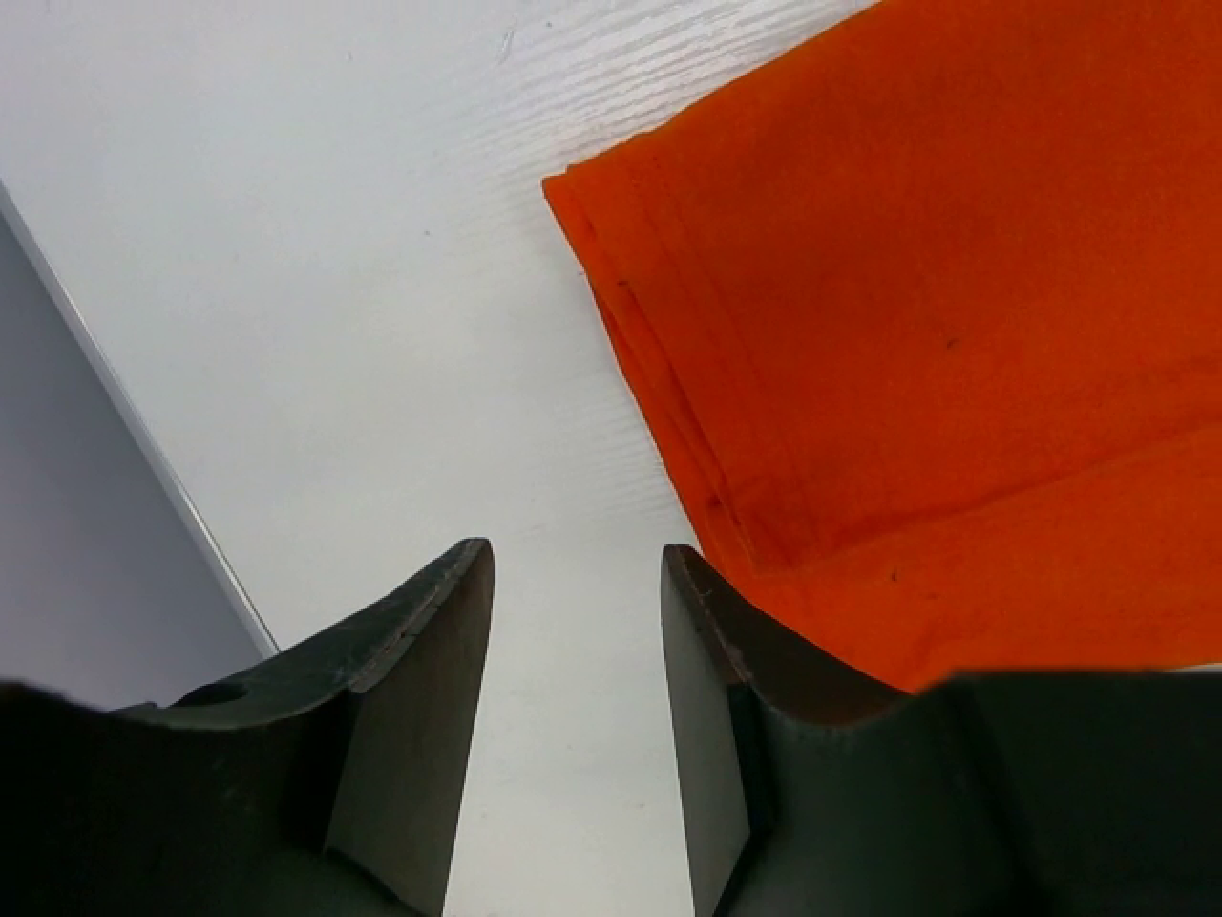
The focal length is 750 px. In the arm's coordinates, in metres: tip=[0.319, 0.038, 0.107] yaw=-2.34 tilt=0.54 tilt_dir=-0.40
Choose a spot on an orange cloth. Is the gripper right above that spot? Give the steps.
Orange cloth: pixel (905, 277)
Going straight down, the gripper lands at: (648, 418)
Error right in the picture ≈ 0.069 m
Error up in the picture ≈ 0.046 m
Picture right, in the arm's axes = (cos(yaw), sin(yaw)) = (cos(-2.34), sin(-2.34)) = (-0.696, -0.718)
Picture up, in the arm's axes = (-sin(yaw), cos(yaw)) = (0.718, -0.696)
Move = error right × picture right + error up × picture up = 0.069 × (-0.696, -0.718) + 0.046 × (0.718, -0.696) = (-0.015, -0.082) m
Target = tip + move = (0.319, 0.038) + (-0.015, -0.082) = (0.304, -0.044) m
Distance to move = √((-0.015)² + (-0.082)²) = 0.083 m
Lined up (within 0.02 m)? 0.083 ≥ 0.02, so no
